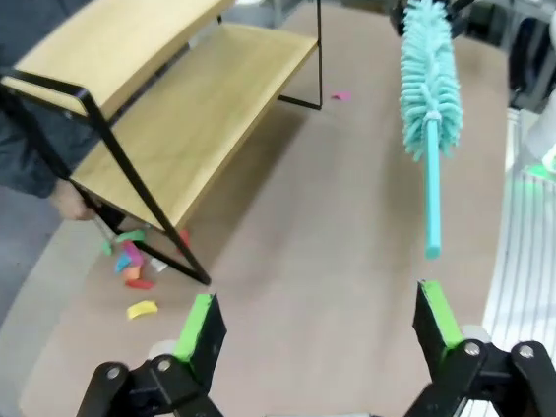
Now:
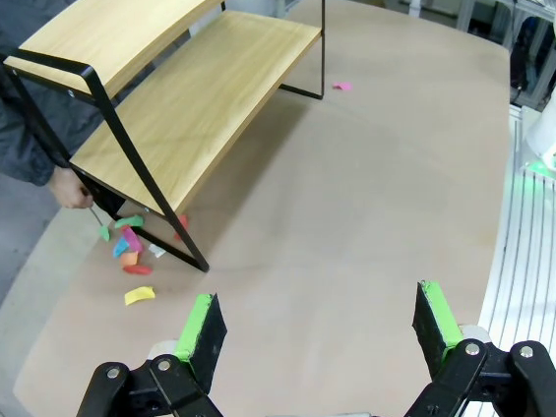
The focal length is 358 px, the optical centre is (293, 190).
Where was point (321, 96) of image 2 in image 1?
[319, 107]
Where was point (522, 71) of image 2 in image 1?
[520, 72]
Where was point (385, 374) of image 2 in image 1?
[388, 382]
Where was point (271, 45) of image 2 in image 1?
[268, 57]
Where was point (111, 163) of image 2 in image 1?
[112, 179]
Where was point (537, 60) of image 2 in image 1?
[535, 61]
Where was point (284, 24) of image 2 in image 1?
[281, 35]
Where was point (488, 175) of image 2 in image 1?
[488, 181]
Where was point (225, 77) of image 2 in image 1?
[223, 90]
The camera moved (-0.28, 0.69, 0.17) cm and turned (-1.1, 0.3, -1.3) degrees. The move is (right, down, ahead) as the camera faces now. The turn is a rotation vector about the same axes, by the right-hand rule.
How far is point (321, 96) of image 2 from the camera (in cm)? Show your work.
Same point in image 1: (319, 107)
Lens distortion: small
With the camera's turn undone = (319, 107) rotated by (1.1, -0.3, 1.3) degrees = (319, 100)
Parallax in y = 100 - 96 = 4 px, too small to triangulate
Depth by eye ~ 69.5 cm
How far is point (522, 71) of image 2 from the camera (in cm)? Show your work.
Same point in image 1: (520, 72)
Lens distortion: too large to triangulate
Depth by eye ~ 190.7 cm
